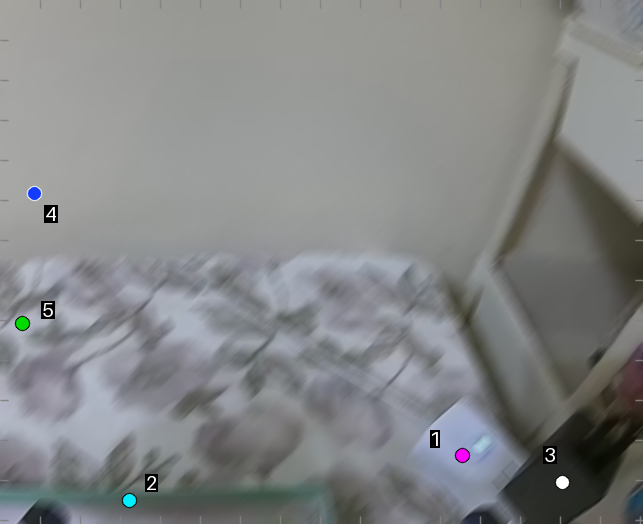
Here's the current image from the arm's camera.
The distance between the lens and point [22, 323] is 12 in.
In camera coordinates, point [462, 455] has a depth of 10 in.
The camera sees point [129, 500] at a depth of 8 in.
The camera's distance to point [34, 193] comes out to 14 in.
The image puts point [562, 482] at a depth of 8 in.
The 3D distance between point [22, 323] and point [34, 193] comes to 5 in.
